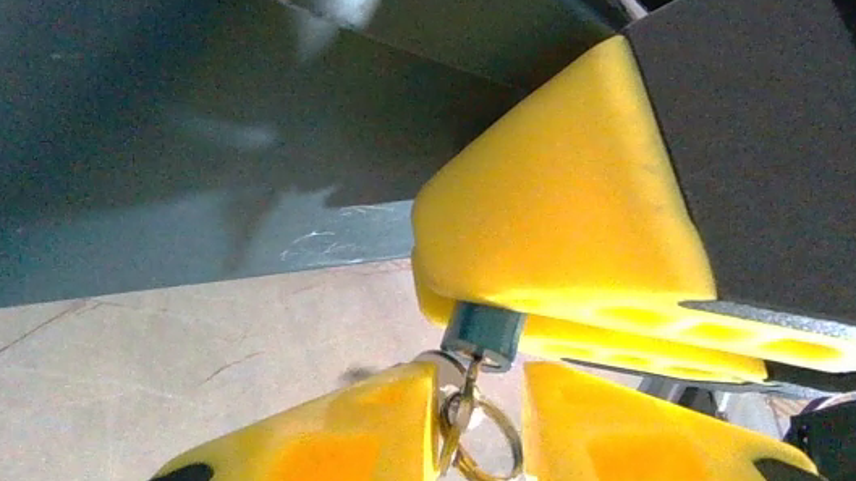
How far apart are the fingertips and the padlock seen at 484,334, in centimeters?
1.2 cm
